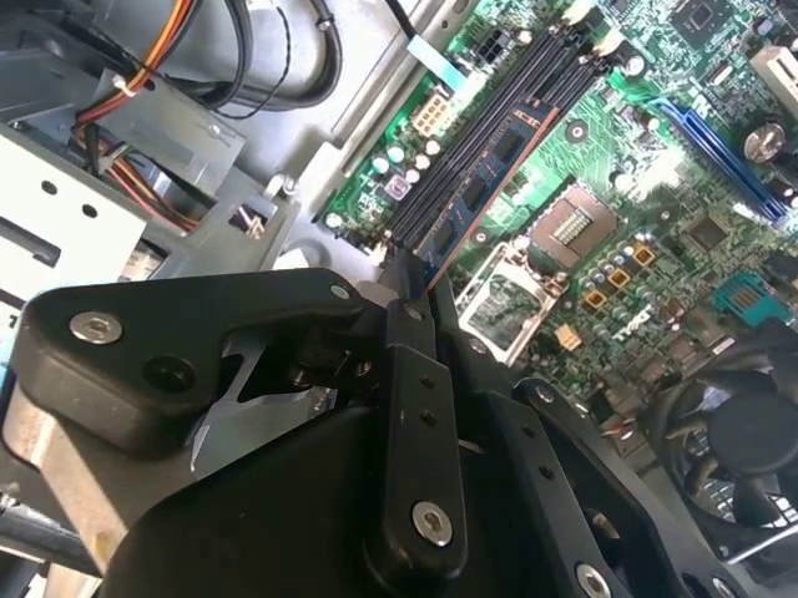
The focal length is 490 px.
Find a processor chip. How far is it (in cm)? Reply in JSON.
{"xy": [577, 223], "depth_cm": 28.2}
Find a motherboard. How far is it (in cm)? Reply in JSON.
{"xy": [611, 239], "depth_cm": 28.8}
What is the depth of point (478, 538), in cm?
7.0
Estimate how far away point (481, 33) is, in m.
0.233
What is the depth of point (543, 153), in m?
0.263
